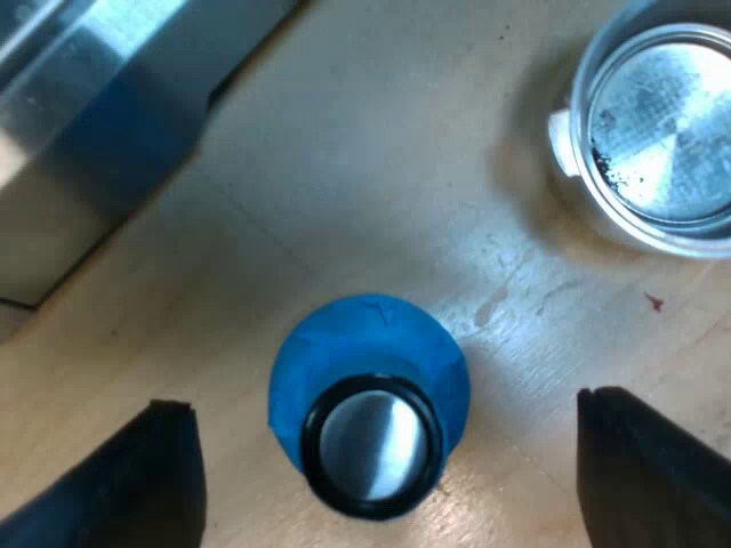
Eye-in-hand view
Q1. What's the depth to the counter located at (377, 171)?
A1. 18.4 centimetres.

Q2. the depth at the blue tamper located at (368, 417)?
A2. 11.3 centimetres.

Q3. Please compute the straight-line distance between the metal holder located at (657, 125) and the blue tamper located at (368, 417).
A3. 10.4 centimetres.

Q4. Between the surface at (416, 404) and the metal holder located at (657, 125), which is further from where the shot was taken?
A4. The metal holder located at (657, 125).

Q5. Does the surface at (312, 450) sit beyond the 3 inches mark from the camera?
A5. Yes.

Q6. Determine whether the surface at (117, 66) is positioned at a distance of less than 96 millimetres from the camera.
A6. No.

